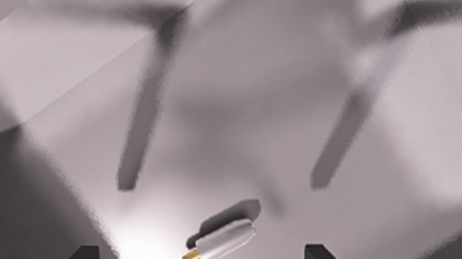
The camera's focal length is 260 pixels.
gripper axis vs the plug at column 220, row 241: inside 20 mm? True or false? true
